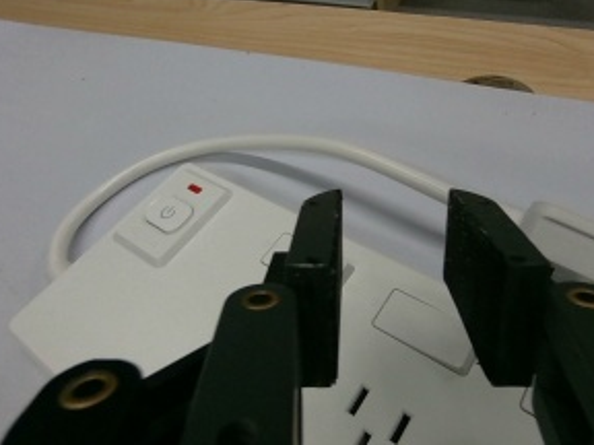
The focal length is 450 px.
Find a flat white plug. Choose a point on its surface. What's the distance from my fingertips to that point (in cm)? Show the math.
Where the fingertips would meet: pixel (391, 223), depth ≈ 11.2 cm
Flat white plug: pixel (588, 250), depth ≈ 12.8 cm
Forward = object depth − fingertip depth = 12.8 − 11.2 = 1.6 cm
Right of the fingertips ≈ 5.8 cm
Down from the fingertips ≈ 0.9 cm
Distance = √(forward² + right² + down²) = √(1.6² + 5.8² + 0.9²) = 6.1 cm
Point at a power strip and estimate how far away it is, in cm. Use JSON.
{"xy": [170, 297], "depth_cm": 14.5}
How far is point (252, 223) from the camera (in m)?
0.160
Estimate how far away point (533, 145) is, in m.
0.202
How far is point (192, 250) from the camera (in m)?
0.156
